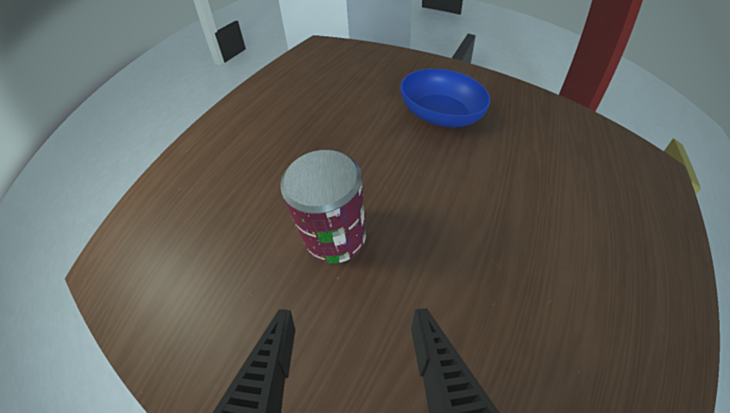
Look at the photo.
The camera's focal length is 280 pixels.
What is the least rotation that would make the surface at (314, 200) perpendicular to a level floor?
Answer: 90 deg
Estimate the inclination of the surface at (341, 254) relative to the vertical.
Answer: 0 deg
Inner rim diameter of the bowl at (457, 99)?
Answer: 150 millimeters
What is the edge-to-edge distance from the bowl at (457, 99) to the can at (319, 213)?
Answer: 191 millimeters
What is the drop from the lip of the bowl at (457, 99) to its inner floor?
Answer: 42 millimeters
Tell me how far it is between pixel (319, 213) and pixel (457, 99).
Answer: 396 millimeters
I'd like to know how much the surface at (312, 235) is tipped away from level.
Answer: 90 deg
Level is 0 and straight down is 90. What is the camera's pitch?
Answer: 55 deg
